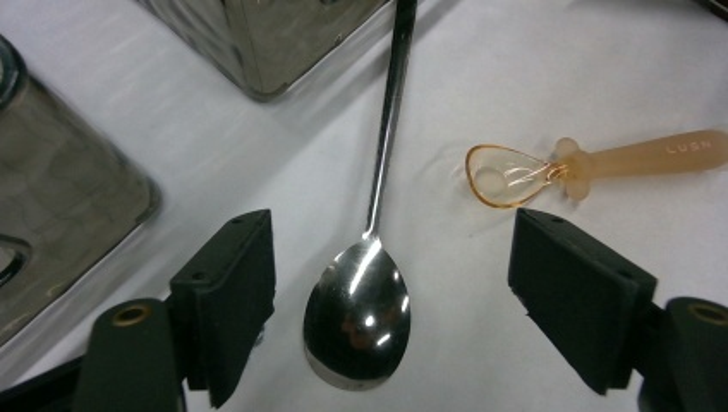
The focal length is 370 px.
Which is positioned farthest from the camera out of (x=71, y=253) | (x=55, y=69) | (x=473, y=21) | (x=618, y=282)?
(x=473, y=21)

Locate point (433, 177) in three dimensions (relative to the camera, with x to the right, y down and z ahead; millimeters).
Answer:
(30, -12, 157)

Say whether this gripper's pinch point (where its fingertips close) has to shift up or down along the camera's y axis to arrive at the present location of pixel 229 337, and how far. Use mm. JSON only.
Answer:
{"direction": "down", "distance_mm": 18}

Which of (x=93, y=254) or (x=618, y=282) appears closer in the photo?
(x=618, y=282)

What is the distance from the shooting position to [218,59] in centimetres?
14.7

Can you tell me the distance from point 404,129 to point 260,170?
0.064m

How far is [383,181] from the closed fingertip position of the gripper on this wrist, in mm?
45

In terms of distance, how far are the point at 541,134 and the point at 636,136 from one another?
48 mm

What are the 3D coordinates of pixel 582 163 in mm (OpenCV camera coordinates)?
(92, -17, 154)

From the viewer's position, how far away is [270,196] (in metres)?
0.147

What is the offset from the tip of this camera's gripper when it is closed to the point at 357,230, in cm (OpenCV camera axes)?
(-1.2, 0.3, 3.5)

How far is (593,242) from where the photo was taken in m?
0.078

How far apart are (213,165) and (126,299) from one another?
0.058 metres

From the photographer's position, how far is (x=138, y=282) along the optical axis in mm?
133

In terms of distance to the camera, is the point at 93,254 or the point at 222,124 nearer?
the point at 93,254

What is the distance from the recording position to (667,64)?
0.624ft

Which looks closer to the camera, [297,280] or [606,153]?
[297,280]

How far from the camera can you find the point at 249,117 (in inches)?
6.16

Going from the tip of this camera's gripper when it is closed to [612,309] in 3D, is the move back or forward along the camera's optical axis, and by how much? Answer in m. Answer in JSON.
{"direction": "back", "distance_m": 0.046}

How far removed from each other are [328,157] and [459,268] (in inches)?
2.74

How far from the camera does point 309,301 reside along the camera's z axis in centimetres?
13.2

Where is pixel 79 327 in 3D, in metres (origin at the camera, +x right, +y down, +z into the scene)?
(-0.097, 0.042, 0.126)

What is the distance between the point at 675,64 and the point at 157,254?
0.260 metres

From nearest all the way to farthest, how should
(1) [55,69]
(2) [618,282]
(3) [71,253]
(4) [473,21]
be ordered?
(2) [618,282]
(3) [71,253]
(1) [55,69]
(4) [473,21]

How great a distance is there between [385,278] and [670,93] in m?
0.175

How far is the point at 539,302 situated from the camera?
0.087 meters

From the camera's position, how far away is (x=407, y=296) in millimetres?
137
